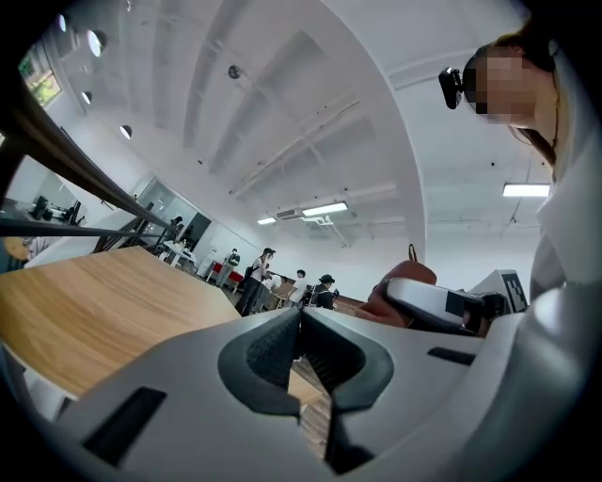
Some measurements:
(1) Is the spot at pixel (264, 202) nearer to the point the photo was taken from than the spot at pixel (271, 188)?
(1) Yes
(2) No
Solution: (2)
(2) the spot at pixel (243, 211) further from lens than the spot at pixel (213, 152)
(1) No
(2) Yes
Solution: (2)
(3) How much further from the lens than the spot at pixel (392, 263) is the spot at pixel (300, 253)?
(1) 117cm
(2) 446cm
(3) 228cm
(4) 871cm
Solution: (3)
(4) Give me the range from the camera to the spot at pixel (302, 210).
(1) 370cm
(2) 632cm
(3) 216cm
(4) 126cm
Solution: (1)
